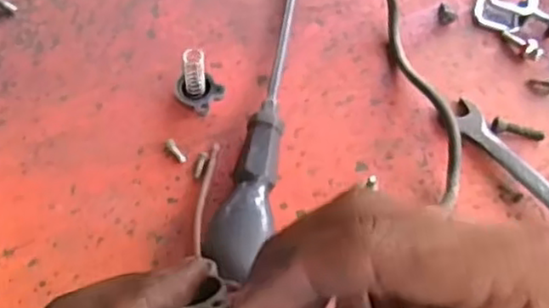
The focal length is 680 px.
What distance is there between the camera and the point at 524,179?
41.6cm

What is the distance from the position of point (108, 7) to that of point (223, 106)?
0.360 ft

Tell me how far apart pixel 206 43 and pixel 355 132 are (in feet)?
0.373

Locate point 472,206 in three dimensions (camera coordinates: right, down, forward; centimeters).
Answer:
(11.3, 2.9, 41.4)

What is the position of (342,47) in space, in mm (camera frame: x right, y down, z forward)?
(44, -71, 455)

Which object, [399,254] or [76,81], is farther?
[76,81]

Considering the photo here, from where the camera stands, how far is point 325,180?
0.413 m

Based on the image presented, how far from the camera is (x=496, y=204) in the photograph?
16.30 inches

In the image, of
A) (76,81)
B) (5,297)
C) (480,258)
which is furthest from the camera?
(76,81)

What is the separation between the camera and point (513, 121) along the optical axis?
440 mm

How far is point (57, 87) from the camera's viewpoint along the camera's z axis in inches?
16.51

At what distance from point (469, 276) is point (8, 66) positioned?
343 mm

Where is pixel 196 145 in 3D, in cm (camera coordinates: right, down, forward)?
(-4.8, -0.5, 41.2)

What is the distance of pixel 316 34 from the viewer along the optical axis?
45.9cm

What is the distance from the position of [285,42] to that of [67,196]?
0.170 m

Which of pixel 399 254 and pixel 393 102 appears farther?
pixel 393 102

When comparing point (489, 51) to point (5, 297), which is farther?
point (489, 51)

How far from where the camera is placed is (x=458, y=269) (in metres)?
0.177

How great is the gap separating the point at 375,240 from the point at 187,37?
0.964 ft

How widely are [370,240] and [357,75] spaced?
0.272 meters

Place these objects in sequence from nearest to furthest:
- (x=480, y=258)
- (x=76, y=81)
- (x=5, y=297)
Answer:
1. (x=480, y=258)
2. (x=5, y=297)
3. (x=76, y=81)

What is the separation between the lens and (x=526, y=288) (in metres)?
0.172

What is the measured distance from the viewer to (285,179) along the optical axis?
0.410 meters
